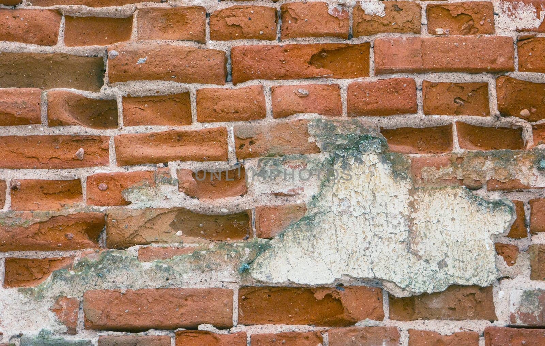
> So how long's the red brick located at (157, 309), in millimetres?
248 millimetres
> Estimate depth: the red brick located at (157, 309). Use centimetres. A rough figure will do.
104 centimetres
